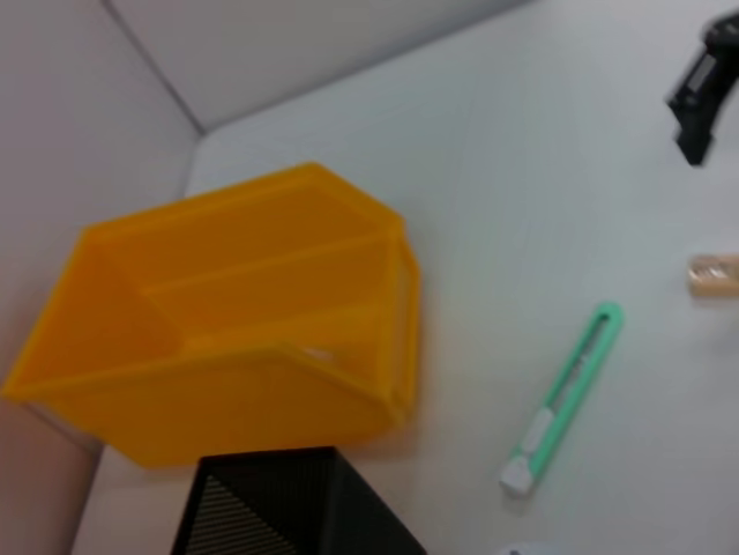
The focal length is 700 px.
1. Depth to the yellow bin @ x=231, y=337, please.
21.0 inches
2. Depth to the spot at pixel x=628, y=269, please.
16.9 inches
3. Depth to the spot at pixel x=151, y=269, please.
19.4 inches
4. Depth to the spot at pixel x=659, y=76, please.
20.9 inches
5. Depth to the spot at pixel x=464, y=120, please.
23.5 inches
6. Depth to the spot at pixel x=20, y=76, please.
21.3 inches
